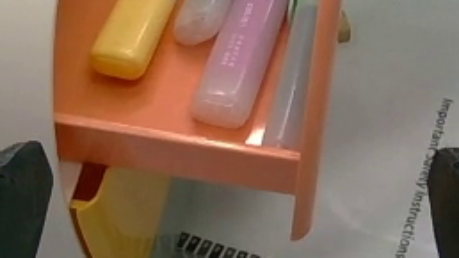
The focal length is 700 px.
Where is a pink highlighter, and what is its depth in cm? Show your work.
Pixel: (225, 98)
Edges: (229, 12), (278, 30)
Apparent size = sqrt((278 - 229)^2 + (30 - 12)^2) = 52 px
Real size ≈ 2.1 cm
Depth = focal length * real size / apparent size = 700 * 2.1 / 52 = 28.3 cm
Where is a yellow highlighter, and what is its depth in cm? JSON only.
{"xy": [125, 45], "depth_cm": 27.4}
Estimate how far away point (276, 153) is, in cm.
23.6
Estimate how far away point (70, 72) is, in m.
0.278
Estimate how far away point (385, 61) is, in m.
0.519
